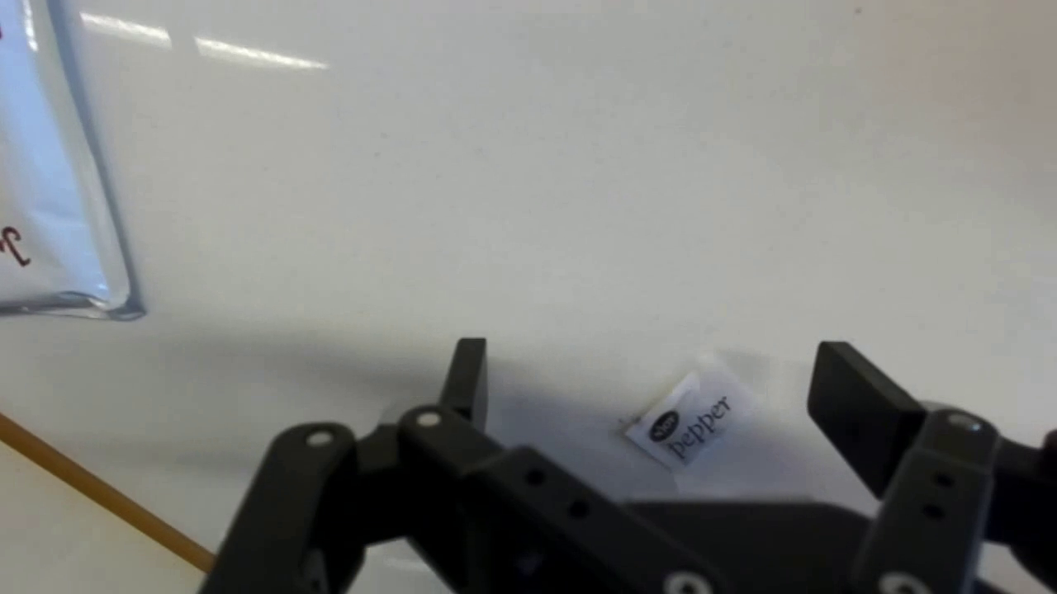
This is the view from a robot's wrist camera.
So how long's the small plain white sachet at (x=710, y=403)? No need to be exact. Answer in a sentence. Tip to tip, the small plain white sachet at (x=710, y=403) measures about 4 cm.
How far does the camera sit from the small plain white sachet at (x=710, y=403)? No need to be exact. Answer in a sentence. Seen from the camera, the small plain white sachet at (x=710, y=403) lies at a depth of 20 cm.
